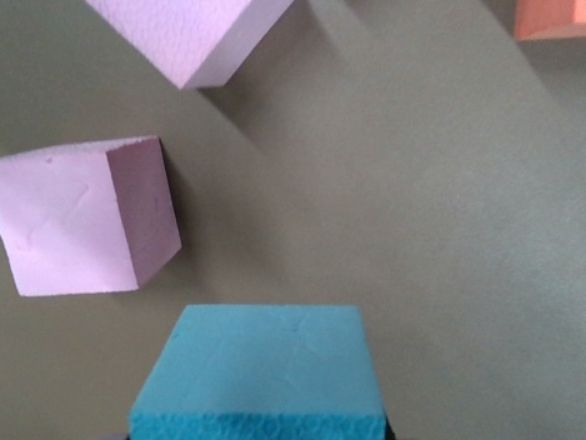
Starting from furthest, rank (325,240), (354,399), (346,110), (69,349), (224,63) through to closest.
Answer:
(69,349)
(325,240)
(346,110)
(224,63)
(354,399)

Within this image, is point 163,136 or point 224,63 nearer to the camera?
point 224,63

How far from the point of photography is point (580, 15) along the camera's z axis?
0.545 ft

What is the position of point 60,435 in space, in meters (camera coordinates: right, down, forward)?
(-0.159, 0.148, 0.325)

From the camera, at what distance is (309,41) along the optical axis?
236mm

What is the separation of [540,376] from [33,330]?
1.014 ft

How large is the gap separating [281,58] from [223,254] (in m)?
0.109

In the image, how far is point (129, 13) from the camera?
0.181m

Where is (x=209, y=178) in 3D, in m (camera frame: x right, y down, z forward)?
(-0.045, -0.022, 0.261)

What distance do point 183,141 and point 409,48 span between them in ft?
0.402

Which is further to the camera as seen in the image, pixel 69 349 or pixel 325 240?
pixel 69 349

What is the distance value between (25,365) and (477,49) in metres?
0.324

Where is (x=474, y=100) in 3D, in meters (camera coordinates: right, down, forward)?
(0.088, -0.058, 0.235)

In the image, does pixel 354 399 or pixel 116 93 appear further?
pixel 116 93

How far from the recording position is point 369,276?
0.267 meters

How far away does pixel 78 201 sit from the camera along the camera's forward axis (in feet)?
0.685

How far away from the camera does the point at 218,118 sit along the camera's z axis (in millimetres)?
252

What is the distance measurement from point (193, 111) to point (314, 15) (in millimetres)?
76

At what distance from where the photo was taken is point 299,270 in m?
0.270

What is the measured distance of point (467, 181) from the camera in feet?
0.807

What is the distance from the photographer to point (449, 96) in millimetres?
236

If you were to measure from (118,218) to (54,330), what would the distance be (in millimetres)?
137

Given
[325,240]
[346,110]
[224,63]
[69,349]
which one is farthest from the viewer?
[69,349]
